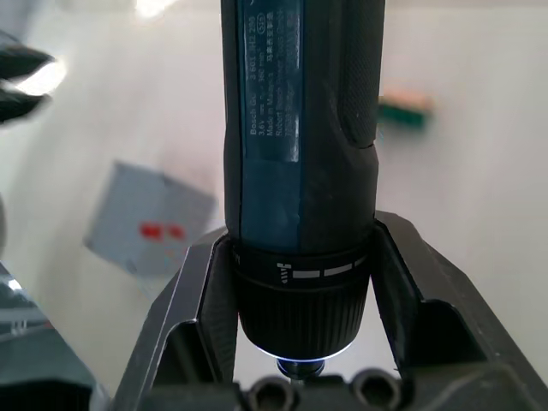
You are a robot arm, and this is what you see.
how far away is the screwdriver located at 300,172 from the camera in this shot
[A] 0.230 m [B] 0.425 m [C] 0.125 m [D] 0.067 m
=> D
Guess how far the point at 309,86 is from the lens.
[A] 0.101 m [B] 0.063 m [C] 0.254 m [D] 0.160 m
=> B
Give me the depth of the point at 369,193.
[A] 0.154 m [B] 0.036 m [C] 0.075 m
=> C
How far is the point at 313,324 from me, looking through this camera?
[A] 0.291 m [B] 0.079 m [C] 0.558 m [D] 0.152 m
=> B
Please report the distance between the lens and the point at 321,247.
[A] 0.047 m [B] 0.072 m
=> B
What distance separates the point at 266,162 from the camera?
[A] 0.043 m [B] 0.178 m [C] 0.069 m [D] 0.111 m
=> C
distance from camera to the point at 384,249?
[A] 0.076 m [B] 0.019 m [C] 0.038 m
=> A
